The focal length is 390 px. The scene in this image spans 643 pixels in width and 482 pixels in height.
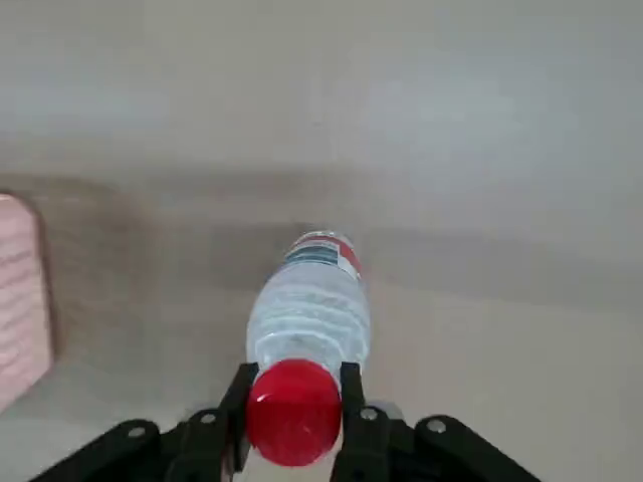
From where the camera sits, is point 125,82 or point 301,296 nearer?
point 301,296

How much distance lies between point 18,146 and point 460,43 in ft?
1.576

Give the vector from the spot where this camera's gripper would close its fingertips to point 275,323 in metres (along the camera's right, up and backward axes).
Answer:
(-0.012, 0.020, -0.012)

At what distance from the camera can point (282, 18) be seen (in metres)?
0.370

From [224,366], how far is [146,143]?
0.879ft

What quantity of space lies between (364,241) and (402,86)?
0.514 feet

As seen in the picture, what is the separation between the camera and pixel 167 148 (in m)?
0.412

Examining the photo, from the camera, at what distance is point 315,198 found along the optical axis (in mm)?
405

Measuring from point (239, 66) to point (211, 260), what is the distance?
0.672 ft

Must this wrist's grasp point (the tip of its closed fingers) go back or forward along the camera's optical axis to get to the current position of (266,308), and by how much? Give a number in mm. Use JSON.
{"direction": "forward", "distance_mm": 27}

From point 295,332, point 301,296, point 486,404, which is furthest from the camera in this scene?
point 486,404

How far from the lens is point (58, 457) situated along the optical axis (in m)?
0.520

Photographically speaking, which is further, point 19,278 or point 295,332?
point 19,278

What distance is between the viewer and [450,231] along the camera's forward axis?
1.297 feet

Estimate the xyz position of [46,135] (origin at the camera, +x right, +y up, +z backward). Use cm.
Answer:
(-30.5, 11.9, -42.6)

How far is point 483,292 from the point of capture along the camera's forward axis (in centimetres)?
40.5

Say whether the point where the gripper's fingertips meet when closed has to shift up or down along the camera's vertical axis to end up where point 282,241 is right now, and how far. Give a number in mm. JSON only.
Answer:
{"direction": "up", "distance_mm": 56}

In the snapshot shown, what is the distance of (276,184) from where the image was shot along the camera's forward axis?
406 mm

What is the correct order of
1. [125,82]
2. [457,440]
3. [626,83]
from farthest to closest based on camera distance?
[125,82] → [626,83] → [457,440]

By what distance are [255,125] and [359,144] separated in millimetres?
107

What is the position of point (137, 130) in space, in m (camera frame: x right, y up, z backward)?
(-0.198, 0.120, -0.412)

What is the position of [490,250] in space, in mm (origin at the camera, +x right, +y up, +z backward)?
(171, -8, -396)

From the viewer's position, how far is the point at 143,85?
402 mm

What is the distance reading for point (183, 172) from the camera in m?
0.415

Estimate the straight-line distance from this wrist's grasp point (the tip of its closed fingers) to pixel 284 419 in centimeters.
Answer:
3.5

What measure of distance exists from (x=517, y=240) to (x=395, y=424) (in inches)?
13.01
